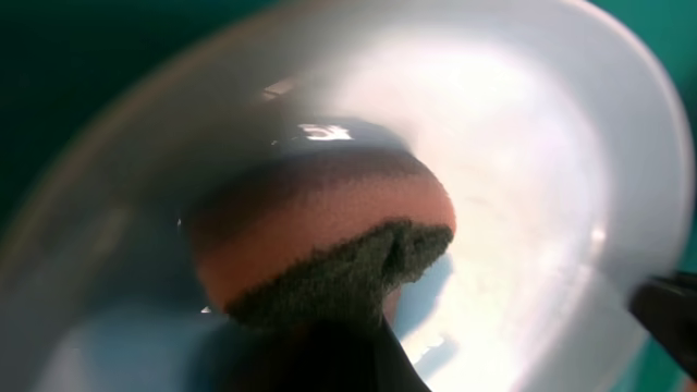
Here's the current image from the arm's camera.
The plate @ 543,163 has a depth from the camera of 10 cm.
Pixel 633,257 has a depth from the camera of 13 cm.
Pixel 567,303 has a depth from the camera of 13 cm.
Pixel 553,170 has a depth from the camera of 11 cm.
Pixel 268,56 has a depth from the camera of 7 cm.
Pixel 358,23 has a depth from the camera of 7 cm.
